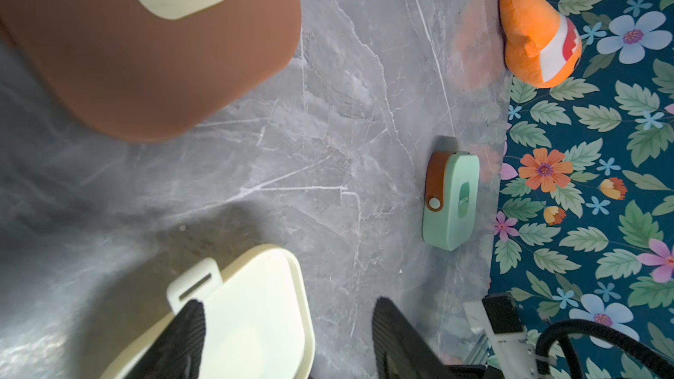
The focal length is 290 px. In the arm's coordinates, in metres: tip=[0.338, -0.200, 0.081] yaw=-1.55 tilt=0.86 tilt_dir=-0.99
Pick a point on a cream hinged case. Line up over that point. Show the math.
Cream hinged case: at (248, 336)
Spot straight below the gripper: (201, 254)
Error right in the image ≈ 0.021 m
Error up in the image ≈ -0.045 m
Image right, in the arm's axes = (cos(yaw), sin(yaw)) = (cos(-1.55), sin(-1.55)) = (0.021, -1.000)
Image up, in the arm's axes = (-sin(yaw), cos(yaw)) = (1.000, 0.021)
Move = error right · image right + error up · image up = 0.021 · (0.021, -1.000) + (-0.045) · (1.000, 0.021) = (-0.045, -0.022) m
Goal = tip + move = (0.338, -0.200) + (-0.045, -0.022) = (0.293, -0.222) m
Distance to move = √((-0.045)² + (-0.022)²) = 0.050 m
Lined up to begin with (within 0.02 m)? 0.050 ≥ 0.02, so no
